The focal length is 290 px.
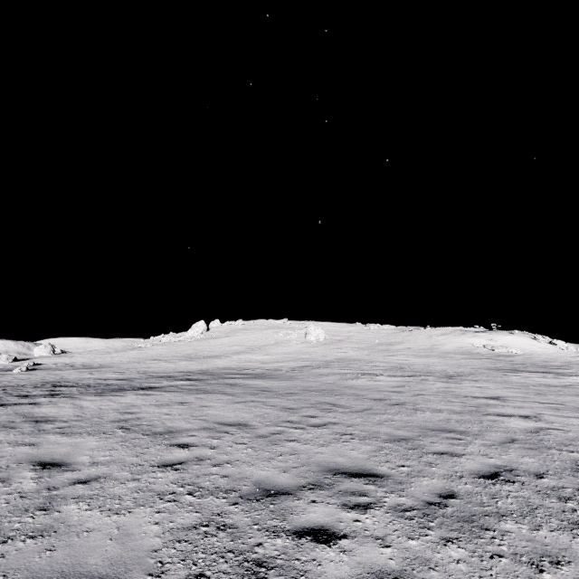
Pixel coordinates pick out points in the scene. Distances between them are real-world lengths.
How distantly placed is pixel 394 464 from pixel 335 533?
2607 mm

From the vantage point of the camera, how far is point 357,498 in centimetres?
432

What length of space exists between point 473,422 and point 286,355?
24942 mm

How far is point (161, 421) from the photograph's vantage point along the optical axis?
28.0 ft

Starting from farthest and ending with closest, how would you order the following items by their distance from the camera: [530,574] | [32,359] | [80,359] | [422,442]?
[32,359] → [80,359] → [422,442] → [530,574]

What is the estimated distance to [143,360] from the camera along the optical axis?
1348 inches

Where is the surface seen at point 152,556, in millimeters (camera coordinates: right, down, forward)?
(-1463, 2853, 3090)

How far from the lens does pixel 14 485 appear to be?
15.1ft

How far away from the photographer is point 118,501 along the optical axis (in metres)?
4.16

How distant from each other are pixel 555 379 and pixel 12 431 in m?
25.8

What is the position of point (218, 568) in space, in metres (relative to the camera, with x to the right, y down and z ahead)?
(-0.72, 2.83, 2.94)

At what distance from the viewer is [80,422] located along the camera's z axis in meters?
8.37

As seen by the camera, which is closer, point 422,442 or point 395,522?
point 395,522

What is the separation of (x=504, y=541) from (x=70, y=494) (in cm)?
590

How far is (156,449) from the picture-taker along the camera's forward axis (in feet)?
20.5

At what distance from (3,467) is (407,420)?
958cm

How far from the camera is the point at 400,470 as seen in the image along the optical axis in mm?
5328

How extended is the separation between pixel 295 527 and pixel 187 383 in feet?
47.5

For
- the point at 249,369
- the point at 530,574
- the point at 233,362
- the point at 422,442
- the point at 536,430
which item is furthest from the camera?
the point at 233,362

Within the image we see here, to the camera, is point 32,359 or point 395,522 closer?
point 395,522

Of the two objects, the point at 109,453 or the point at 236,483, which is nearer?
the point at 236,483

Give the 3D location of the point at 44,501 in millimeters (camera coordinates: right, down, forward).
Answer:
(-3500, 3034, 4141)

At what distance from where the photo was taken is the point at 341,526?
3643mm
